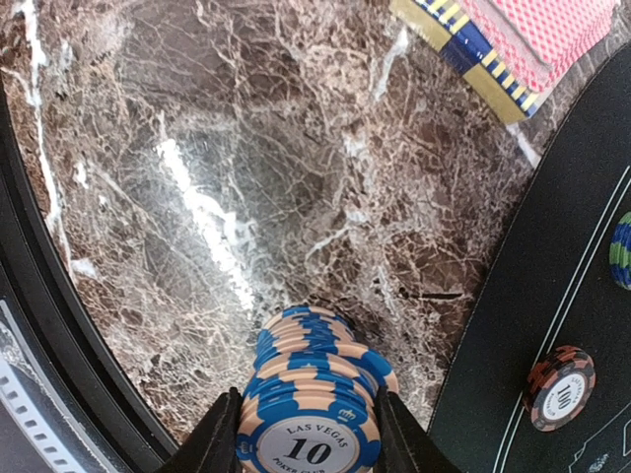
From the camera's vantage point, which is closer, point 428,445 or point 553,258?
point 428,445

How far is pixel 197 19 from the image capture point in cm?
11.2

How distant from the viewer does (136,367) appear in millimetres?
135

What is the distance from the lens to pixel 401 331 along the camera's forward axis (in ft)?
0.417

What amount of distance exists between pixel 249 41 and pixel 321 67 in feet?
0.098

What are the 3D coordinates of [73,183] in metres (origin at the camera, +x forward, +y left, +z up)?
(0.123, 0.103, 0.024)

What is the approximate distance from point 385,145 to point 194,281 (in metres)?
0.089

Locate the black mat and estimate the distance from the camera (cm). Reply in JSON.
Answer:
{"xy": [572, 256], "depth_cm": 11.7}

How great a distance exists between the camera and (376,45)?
11.1cm

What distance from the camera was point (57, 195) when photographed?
0.124m

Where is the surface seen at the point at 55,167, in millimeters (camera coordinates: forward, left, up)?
(122, 114, 32)

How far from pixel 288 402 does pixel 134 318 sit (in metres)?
0.093

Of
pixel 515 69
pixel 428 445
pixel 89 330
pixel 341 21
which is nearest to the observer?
pixel 428 445

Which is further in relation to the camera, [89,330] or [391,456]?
[89,330]

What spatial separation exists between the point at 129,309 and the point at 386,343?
0.109 metres

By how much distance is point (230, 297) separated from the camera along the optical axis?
128 millimetres

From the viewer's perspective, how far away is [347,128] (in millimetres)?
117

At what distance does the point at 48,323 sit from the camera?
134mm
